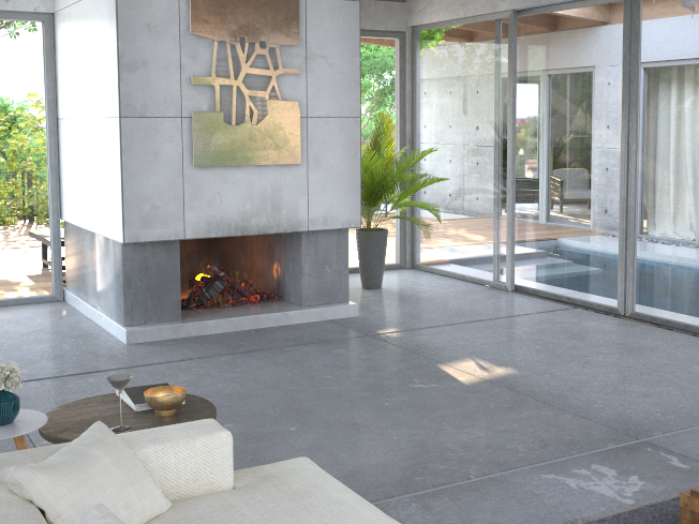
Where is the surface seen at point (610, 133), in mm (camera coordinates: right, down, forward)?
(2253, -1109, 8096)

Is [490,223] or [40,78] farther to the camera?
[490,223]

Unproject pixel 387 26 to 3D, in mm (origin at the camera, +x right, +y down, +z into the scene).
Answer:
(421, -2608, 10397)

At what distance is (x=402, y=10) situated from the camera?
1046cm

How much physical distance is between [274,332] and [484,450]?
3078 mm

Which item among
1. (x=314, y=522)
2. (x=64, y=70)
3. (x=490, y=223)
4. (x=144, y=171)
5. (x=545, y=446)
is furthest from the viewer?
(x=490, y=223)

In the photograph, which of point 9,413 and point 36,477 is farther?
point 9,413

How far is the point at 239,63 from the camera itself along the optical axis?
7400 mm

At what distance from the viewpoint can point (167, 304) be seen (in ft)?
24.7

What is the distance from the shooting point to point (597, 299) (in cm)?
841

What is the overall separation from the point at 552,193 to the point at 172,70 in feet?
12.2

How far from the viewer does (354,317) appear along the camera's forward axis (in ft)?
26.8

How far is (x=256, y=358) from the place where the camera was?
6.81 meters

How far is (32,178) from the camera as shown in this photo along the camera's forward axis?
8.88 m

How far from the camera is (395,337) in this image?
7.44m

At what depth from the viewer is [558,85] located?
8.63 metres

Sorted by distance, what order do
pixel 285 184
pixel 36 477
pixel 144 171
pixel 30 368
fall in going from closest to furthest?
pixel 36 477, pixel 30 368, pixel 144 171, pixel 285 184

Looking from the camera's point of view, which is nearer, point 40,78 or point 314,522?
point 314,522

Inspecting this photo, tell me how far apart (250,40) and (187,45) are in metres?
0.51

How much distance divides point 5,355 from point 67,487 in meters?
4.27

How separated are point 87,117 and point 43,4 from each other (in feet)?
4.99

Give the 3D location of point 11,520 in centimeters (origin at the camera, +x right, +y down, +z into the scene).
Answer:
(-97, 74, 281)

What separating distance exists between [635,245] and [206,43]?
390 cm
